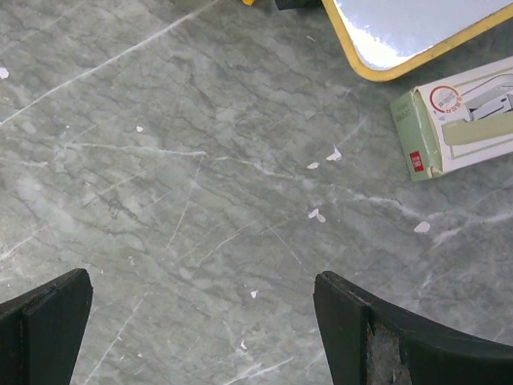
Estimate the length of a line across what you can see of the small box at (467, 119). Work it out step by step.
Actual size: about 5.1 cm
Edges: (453, 76), (480, 160)
Size in pixels = sqrt((480 - 453)^2 + (160 - 76)^2) = 88 px
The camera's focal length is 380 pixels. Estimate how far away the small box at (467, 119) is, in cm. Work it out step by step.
Depth = focal length * actual size / size in pixels = 380 * 5.1 / 88 = 22.0 cm
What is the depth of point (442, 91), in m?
0.219
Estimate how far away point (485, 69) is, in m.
0.219
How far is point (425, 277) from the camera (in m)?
0.260
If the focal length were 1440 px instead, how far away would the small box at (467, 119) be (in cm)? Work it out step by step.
Depth = focal length * actual size / size in pixels = 1440 * 5.1 / 88 = 83.5 cm
